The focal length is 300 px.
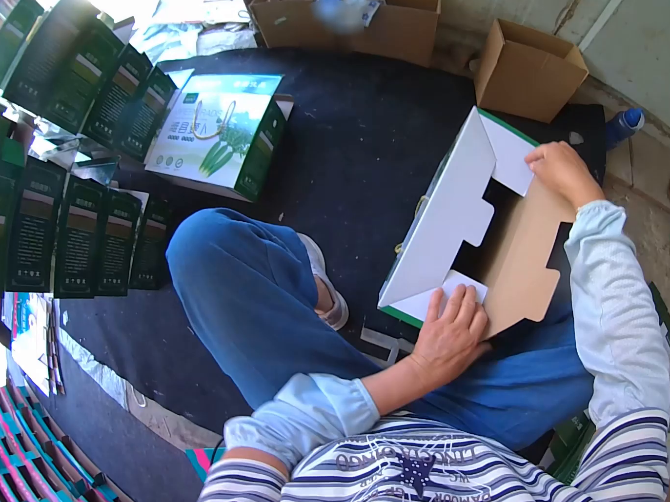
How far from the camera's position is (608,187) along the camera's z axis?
611 millimetres

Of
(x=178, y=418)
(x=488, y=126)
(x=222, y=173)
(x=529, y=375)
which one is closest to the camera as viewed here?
(x=529, y=375)

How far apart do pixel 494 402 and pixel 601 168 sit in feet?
2.53

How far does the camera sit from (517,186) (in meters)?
0.40

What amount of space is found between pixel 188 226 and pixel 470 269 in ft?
1.33

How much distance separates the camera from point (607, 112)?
0.54 m

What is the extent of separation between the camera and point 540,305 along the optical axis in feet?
0.95

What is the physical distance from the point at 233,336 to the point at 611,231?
1.395ft

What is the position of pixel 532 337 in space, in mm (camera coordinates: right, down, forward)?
(300, 138, 377)

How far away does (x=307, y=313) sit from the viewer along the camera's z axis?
1.190ft

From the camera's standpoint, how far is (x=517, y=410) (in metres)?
0.31

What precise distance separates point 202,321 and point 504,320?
366 mm

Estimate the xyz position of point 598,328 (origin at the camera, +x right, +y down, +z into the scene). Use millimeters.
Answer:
(264, 83, 211)

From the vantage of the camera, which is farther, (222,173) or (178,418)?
(178,418)

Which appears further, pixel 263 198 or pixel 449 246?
pixel 263 198

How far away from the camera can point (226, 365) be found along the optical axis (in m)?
0.34

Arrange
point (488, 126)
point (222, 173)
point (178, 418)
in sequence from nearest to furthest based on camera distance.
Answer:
point (488, 126) < point (222, 173) < point (178, 418)

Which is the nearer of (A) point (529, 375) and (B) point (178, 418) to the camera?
(A) point (529, 375)

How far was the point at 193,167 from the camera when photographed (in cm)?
68.6

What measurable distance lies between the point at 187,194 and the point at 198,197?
48mm

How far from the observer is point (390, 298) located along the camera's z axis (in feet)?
1.31

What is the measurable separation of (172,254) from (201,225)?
0.158ft

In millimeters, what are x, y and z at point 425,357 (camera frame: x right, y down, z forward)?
(108, 132, 342)
